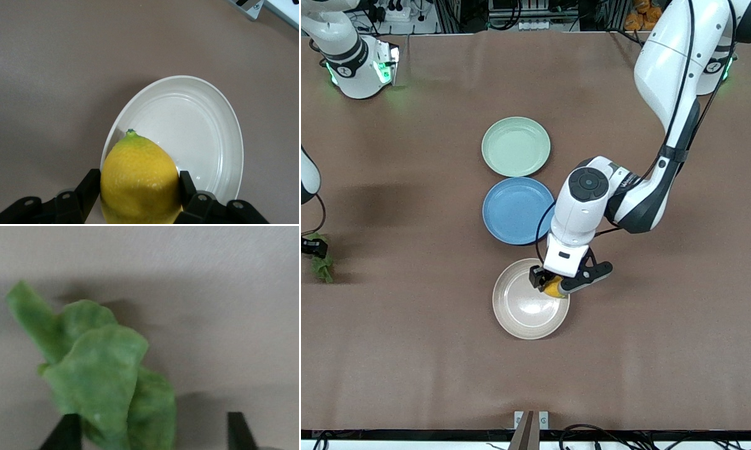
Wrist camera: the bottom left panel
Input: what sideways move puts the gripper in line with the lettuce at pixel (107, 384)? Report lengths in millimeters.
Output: 18 mm to the left
